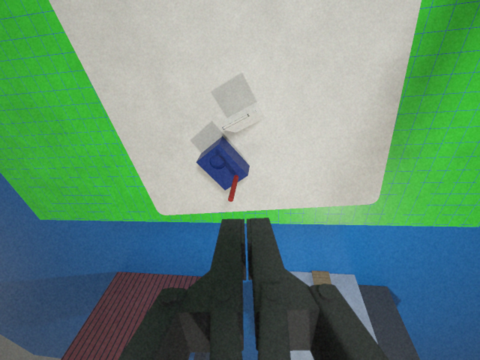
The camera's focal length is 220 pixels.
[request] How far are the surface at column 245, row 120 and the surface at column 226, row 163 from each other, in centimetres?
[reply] 7.4 centimeters
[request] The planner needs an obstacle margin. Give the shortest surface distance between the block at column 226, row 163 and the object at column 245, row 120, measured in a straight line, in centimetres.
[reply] 2.1 centimeters
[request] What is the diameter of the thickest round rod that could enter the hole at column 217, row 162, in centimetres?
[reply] 2.5 centimeters
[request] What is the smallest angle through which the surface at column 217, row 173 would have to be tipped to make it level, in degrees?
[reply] 0 degrees
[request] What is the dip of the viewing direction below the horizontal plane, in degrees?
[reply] 55 degrees
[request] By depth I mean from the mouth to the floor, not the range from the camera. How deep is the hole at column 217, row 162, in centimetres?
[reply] 0.5 centimeters
